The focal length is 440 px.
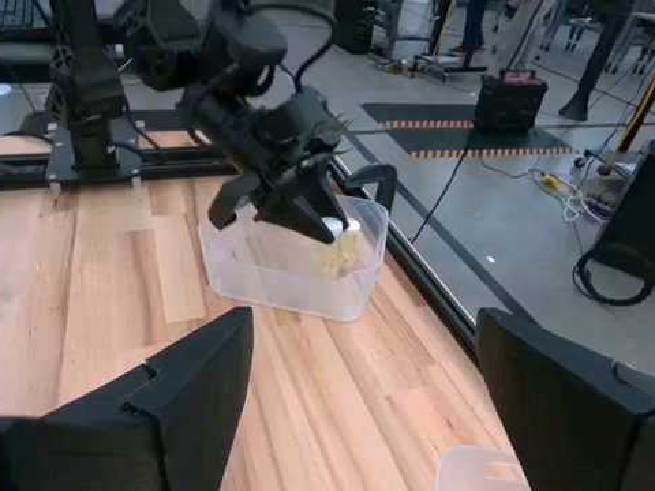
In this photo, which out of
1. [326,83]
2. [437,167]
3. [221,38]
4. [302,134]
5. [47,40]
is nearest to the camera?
[221,38]

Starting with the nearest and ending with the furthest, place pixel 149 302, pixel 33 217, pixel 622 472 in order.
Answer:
pixel 622 472
pixel 149 302
pixel 33 217

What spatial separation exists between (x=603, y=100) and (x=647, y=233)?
2.851 meters

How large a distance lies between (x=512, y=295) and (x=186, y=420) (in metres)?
1.979

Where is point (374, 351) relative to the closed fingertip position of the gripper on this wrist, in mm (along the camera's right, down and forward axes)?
(38, 91, 349)

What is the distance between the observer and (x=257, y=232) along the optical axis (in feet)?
1.882

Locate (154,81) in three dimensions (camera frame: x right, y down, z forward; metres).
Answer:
(-0.173, -0.165, 0.442)

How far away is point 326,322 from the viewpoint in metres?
0.484

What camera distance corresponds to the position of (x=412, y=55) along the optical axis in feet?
15.331

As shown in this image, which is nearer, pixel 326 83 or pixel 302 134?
pixel 302 134

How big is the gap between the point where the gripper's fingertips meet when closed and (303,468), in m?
0.292

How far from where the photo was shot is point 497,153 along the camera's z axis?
3.086 m

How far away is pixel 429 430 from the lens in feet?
1.285

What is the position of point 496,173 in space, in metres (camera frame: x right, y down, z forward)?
(1.077, -0.458, 2.818)

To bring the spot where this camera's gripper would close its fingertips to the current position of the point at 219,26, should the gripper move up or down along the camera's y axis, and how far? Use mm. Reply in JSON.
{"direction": "up", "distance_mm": 206}

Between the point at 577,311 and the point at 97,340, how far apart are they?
1.895 meters

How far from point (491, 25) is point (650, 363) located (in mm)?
3894

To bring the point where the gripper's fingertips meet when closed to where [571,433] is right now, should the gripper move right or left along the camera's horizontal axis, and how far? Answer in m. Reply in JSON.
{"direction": "right", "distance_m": 0.029}

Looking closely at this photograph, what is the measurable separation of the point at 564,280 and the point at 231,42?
2.011 metres

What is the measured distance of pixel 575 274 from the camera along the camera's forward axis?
2.027m

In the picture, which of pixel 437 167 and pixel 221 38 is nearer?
pixel 221 38

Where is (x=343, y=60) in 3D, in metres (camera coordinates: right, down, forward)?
(0.161, -1.911, 4.564)

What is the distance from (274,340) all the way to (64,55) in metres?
0.433

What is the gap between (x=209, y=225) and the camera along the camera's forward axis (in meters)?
0.475

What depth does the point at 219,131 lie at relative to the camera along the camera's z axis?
16.87 inches

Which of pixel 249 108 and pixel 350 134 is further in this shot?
pixel 350 134

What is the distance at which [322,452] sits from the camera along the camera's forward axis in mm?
365
